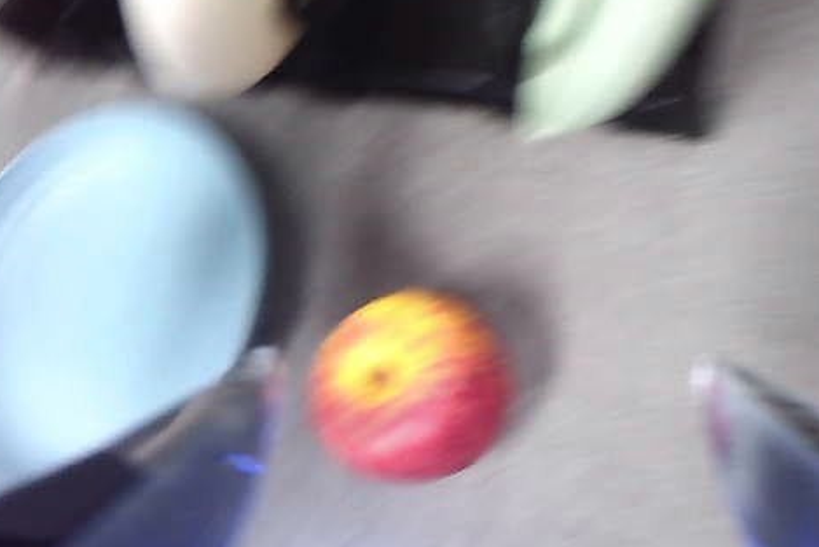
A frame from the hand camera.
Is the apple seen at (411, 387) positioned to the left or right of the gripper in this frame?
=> Left
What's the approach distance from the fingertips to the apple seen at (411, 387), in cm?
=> 12.1 centimetres
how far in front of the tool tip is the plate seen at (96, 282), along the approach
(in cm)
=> 26.0 centimetres
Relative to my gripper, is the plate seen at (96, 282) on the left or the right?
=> Left
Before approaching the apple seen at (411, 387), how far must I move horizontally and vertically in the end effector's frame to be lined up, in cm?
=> Left 2.8 centimetres, down 8.1 centimetres
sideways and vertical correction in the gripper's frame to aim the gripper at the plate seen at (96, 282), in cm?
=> Left 20.6 centimetres, down 10.5 centimetres
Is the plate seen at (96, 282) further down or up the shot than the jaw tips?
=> Up
